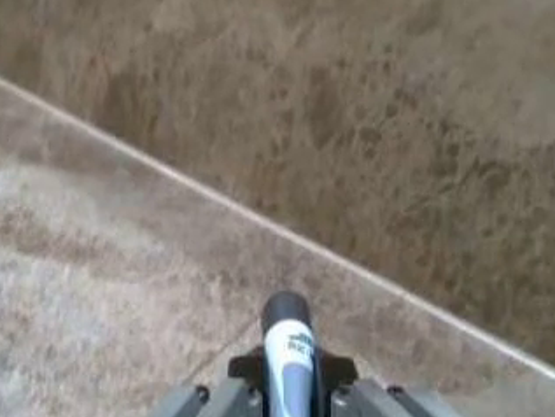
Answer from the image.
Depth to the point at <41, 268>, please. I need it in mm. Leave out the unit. 253
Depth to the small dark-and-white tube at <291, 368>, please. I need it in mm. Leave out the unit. 193
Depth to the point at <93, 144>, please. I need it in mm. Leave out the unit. 336
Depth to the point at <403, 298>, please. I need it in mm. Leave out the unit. 267
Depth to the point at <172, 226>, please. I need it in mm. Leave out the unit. 289
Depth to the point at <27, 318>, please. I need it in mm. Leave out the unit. 230
